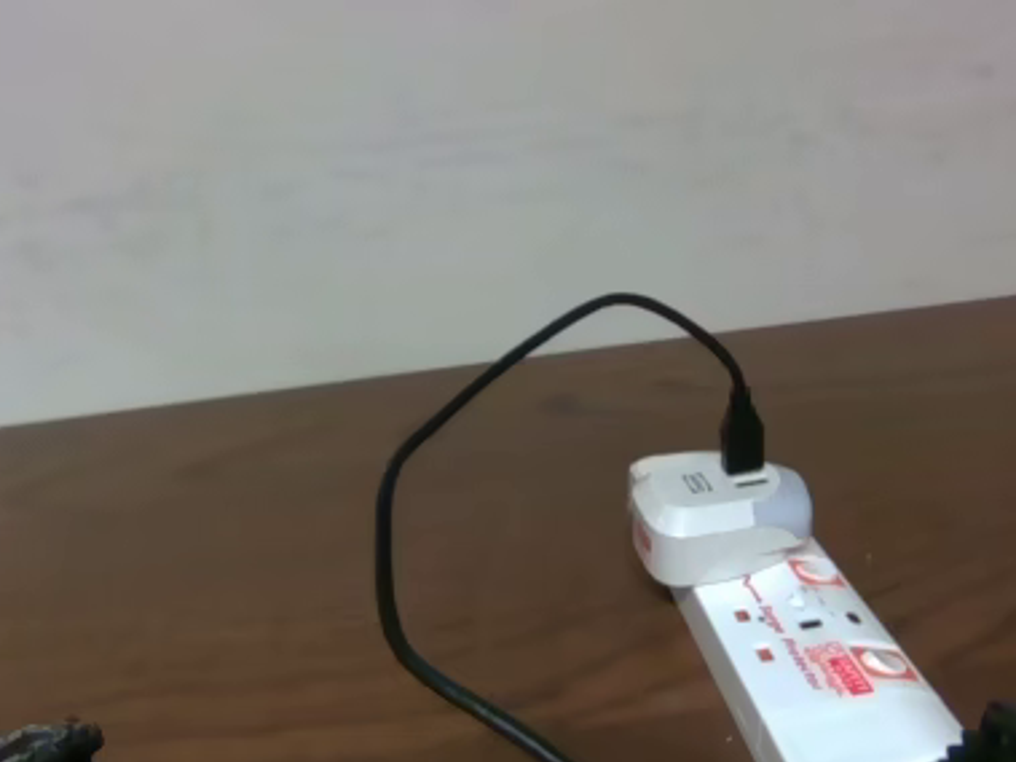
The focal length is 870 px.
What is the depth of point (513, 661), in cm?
35.5
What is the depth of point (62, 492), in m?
0.511
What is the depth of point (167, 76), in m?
0.504
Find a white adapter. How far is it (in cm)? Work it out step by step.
Location: (719, 524)
Opposite edges: (634, 523), (811, 510)
Size in pixels = √((811 − 634)² + (523 − 510)²) = 177 px
Physical size ≈ 6.9 cm
Depth = focal length × physical size / size in pixels = 870 × 6.9 / 177 = 33.9 cm
